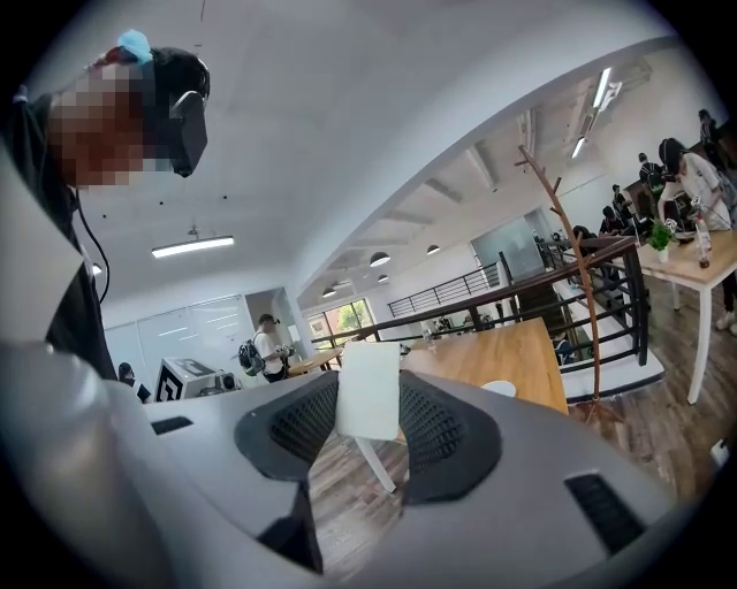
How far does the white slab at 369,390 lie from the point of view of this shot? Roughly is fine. 0.1 metres
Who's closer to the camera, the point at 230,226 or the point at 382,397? the point at 382,397
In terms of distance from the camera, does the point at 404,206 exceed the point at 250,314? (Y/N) Y
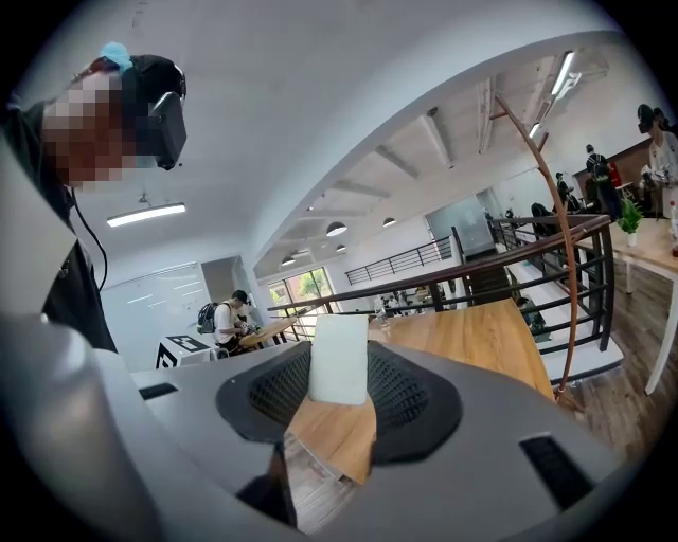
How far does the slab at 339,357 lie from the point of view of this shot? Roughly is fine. 0.1 metres
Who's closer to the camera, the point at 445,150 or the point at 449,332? the point at 449,332
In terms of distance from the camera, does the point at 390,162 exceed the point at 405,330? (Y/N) Y
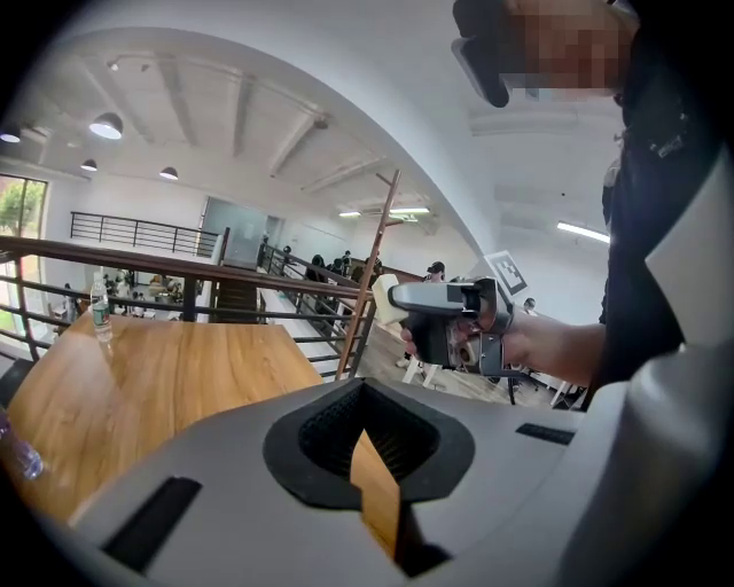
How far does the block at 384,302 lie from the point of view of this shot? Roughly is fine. 0.2 metres
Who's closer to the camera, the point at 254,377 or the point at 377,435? the point at 377,435
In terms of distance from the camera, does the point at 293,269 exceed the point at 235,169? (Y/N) N
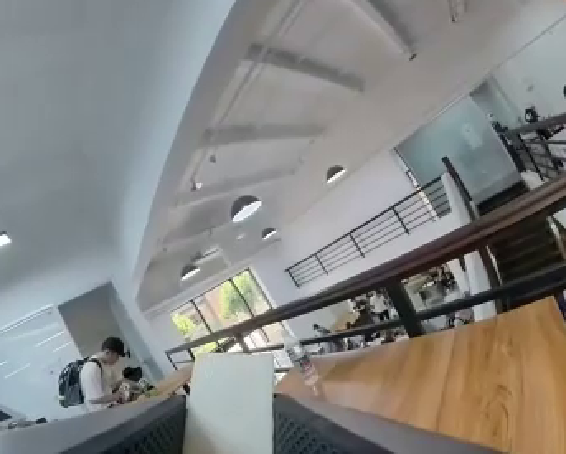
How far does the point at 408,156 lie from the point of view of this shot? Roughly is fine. 5.1 metres
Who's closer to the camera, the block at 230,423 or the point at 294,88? the block at 230,423
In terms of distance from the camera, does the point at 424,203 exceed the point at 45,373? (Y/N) Y
